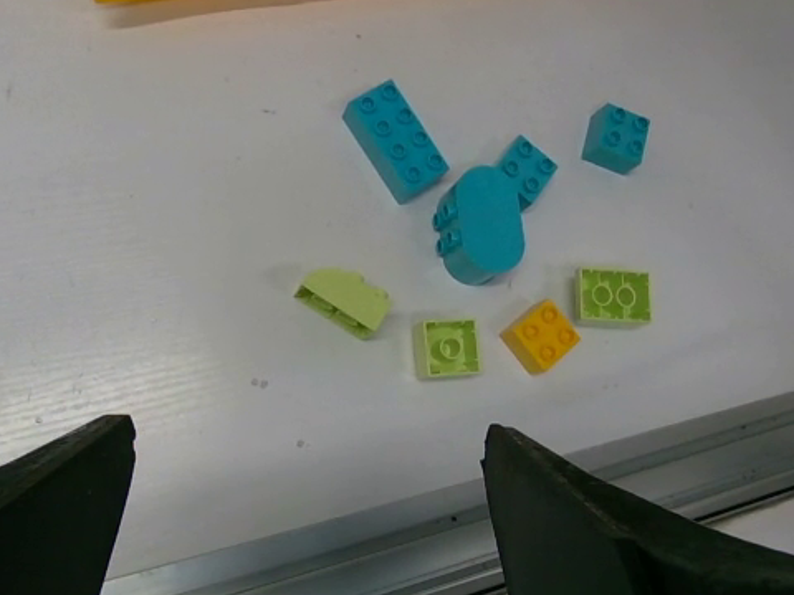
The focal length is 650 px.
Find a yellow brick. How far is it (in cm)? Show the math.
Location: (541, 334)
Endpoints: (518, 356), (567, 317)
Size in the image = sqrt((567 - 518)^2 + (356 - 317)^2) = 63 px
Real size: about 3.7 cm
Depth = focal length * real size / size in the image = 650 * 3.7 / 63 = 38.2 cm
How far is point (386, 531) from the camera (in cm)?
37.4
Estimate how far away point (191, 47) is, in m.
0.376
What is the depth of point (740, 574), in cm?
6.2
